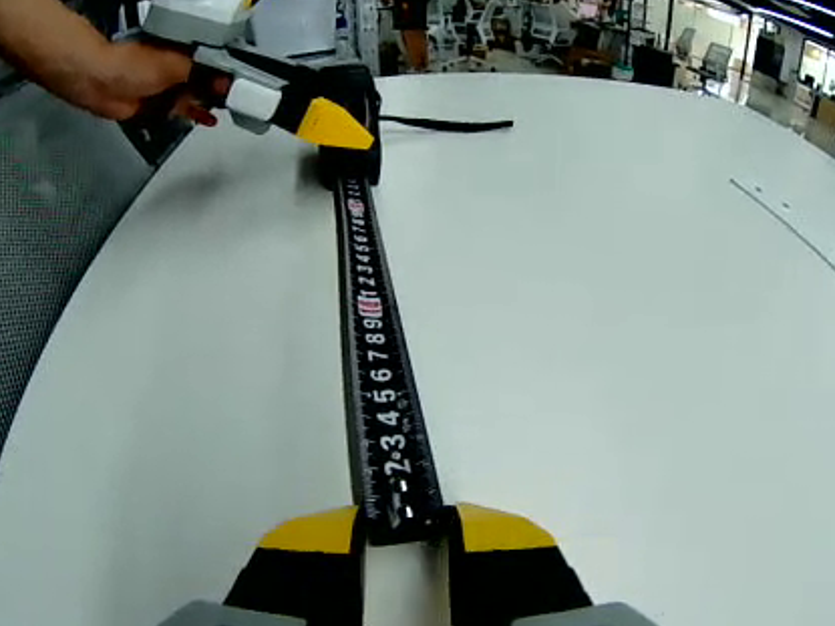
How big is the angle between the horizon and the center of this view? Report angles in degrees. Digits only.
43
